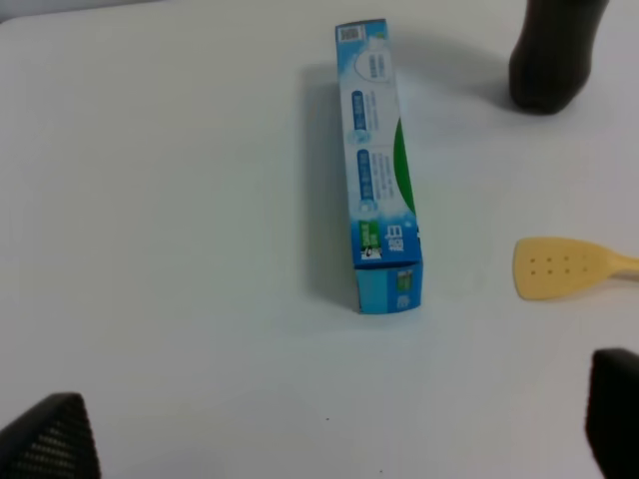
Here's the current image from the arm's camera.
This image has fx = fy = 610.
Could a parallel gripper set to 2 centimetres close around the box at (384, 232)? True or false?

false

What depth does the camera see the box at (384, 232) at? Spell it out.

thirty-eight centimetres

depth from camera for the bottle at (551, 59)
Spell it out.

forty-seven centimetres

